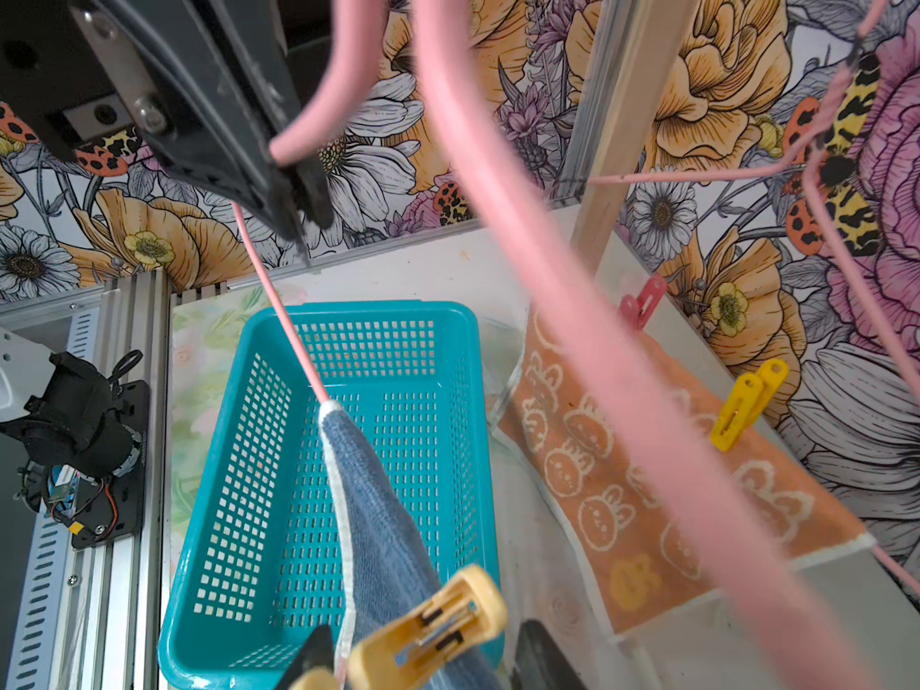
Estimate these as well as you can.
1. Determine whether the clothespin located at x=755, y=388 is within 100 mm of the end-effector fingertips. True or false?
False
